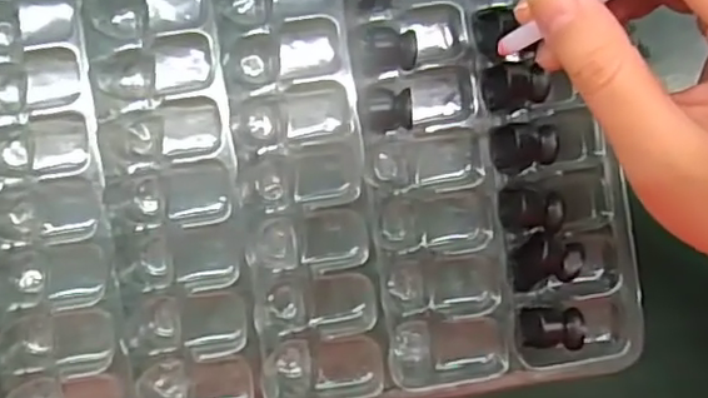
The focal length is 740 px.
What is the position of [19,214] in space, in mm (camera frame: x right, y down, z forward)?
(-133, 5, 301)

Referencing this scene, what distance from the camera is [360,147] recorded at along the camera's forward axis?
284 mm

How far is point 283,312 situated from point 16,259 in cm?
10.8

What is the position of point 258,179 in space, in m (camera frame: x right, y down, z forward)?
(-0.039, -0.009, 0.305)

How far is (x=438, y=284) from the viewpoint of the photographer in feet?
1.001

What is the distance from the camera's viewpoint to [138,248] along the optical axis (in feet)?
0.990

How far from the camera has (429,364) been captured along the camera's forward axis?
308mm

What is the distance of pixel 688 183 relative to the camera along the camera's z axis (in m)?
0.209

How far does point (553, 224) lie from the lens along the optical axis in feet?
0.949

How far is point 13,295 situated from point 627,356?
0.240 meters

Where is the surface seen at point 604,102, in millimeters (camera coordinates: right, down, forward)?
(70, -27, 205)

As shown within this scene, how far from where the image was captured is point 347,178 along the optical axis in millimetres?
288

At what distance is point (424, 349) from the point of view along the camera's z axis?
1.021 feet

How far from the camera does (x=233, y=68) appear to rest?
30.3 centimetres
